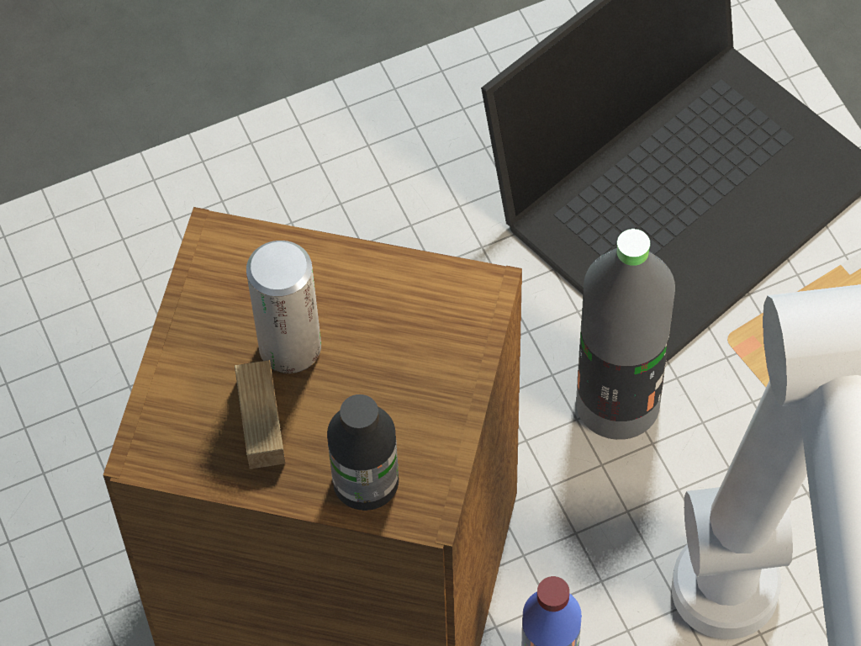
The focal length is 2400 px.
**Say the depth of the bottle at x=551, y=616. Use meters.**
approximately 2.22m

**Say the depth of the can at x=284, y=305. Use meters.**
approximately 1.93m

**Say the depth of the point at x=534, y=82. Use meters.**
approximately 2.49m

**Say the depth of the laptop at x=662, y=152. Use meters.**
approximately 2.65m

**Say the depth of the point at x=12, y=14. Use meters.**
approximately 3.91m

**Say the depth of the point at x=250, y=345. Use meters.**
approximately 2.05m

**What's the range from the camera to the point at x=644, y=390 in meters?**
approximately 2.41m

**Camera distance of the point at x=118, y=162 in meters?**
approximately 2.67m

